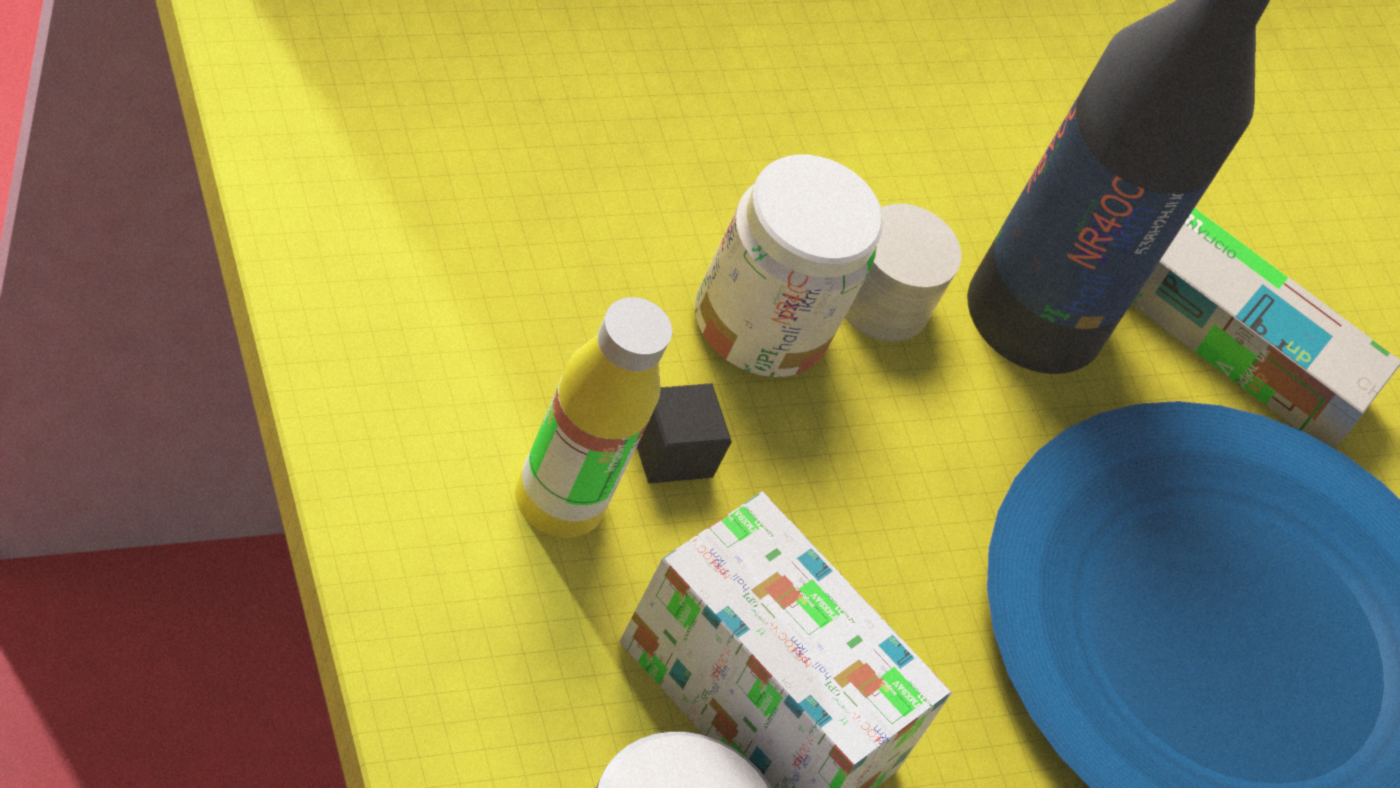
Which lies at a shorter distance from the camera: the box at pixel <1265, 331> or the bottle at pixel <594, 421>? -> the bottle
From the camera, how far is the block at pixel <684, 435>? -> roughly 4.9 feet
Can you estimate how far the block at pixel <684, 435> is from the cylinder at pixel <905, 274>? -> roughly 0.5 feet
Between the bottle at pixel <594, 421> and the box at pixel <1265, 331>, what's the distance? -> roughly 1.3 feet
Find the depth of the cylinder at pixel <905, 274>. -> roughly 5.1 feet
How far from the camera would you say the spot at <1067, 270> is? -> roughly 5.1 feet
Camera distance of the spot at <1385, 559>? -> roughly 5.2 feet
